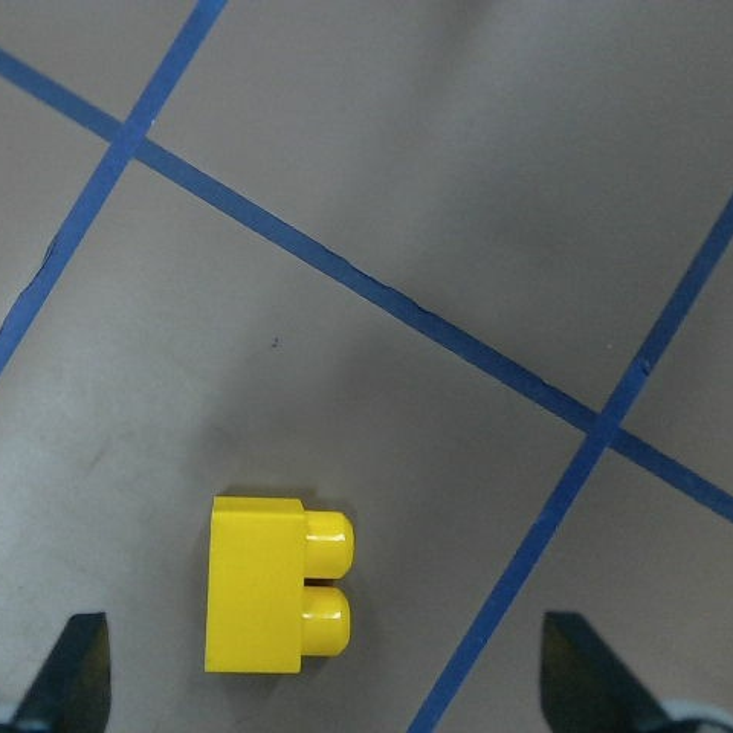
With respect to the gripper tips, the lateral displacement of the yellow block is 1.6 centimeters left.
